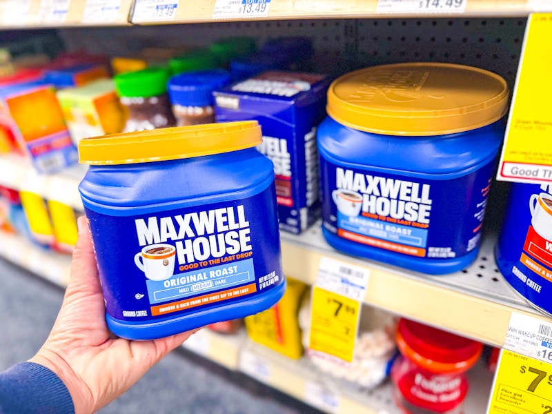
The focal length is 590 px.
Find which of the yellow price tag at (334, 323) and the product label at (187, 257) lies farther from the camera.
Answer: The more distant is the yellow price tag.
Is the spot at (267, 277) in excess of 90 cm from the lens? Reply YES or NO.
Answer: NO
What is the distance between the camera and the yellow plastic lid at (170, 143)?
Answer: That's 47.6 cm.
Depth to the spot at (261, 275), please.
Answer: The spot at (261, 275) sits about 52.8 cm away.
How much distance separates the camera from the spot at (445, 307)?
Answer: Depth: 55.6 cm.
